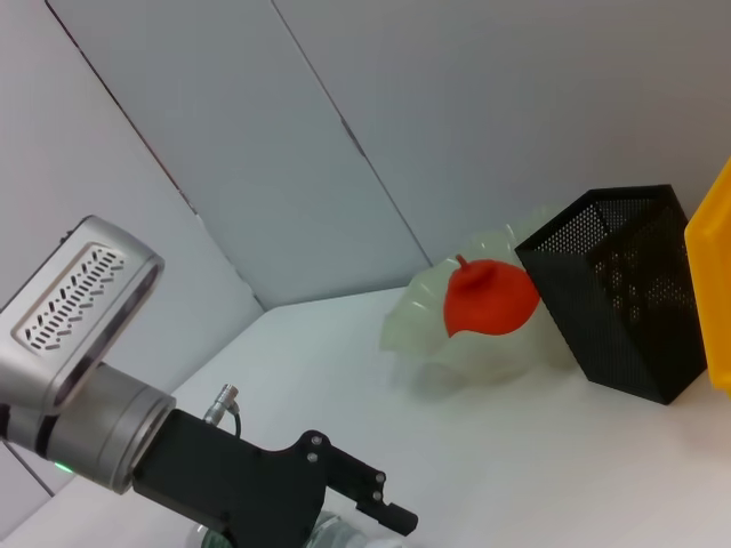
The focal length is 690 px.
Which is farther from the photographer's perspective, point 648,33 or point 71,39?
point 71,39

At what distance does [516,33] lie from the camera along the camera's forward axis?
570mm

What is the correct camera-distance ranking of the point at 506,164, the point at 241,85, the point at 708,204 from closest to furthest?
the point at 708,204
the point at 506,164
the point at 241,85

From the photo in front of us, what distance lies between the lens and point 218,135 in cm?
91.1

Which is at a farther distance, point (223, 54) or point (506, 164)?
point (223, 54)

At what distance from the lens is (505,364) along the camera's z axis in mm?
522

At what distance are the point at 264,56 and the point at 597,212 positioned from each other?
462 millimetres

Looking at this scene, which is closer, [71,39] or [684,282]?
[684,282]

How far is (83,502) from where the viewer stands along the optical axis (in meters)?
0.812

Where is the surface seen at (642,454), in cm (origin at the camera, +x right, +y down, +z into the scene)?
(14.9, 10.0, 38.7)

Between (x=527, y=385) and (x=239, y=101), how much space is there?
524 mm

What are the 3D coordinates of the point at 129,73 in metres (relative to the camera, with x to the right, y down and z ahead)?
(-0.331, -0.275, 0.949)

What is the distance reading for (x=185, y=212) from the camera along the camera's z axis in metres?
1.061

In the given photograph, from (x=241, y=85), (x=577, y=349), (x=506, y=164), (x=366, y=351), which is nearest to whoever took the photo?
(x=577, y=349)

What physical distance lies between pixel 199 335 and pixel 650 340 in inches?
30.66

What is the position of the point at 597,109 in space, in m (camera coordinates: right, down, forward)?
(0.183, -0.136, 0.567)

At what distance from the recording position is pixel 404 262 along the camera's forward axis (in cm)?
84.1

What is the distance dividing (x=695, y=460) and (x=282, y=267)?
73.0 cm

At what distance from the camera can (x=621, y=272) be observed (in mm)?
389

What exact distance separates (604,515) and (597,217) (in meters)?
0.187

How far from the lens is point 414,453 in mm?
514

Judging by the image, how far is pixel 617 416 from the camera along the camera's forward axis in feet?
1.399

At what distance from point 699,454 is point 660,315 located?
80 mm
